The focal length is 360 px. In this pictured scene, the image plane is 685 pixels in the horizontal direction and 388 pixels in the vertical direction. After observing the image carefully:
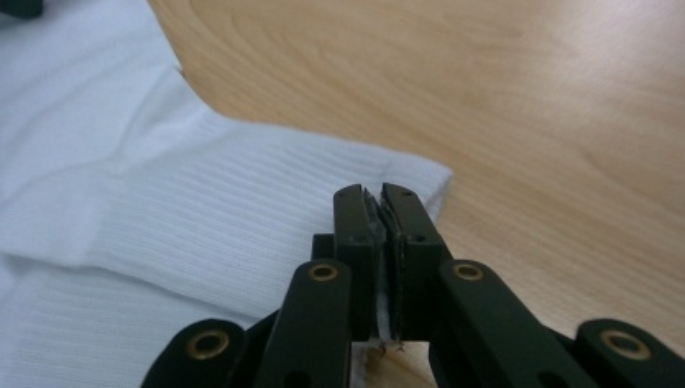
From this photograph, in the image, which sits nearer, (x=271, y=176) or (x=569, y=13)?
(x=271, y=176)

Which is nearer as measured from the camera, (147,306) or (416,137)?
(147,306)

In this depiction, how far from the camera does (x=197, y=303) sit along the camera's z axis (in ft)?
0.304

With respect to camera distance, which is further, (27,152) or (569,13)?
(569,13)

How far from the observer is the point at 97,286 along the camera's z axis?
0.313ft

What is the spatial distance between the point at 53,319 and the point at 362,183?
0.092 metres

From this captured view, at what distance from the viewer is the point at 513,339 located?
5.4 cm

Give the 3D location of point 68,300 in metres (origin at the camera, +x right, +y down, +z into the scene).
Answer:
(-0.073, 0.028, 0.094)

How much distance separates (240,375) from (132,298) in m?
0.058

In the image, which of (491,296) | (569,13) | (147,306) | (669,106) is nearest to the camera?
(491,296)

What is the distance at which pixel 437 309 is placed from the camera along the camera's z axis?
72 millimetres

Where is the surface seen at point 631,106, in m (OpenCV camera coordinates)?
(0.113, -0.034, 0.139)

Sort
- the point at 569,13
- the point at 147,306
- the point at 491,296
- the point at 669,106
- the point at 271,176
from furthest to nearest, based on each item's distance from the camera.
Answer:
the point at 569,13 → the point at 669,106 → the point at 271,176 → the point at 147,306 → the point at 491,296

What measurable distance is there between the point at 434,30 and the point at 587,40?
0.217 ft

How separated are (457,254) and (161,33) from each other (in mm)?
169

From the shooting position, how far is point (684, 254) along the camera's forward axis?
0.370 feet

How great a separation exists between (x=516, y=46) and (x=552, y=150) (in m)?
0.055

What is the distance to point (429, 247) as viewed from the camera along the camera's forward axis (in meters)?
0.073

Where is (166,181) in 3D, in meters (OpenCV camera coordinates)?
(-0.059, -0.004, 0.120)

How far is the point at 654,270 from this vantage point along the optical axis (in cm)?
11.1

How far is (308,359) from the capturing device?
0.167 ft

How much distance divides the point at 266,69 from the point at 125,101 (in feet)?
0.199

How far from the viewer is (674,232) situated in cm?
11.6
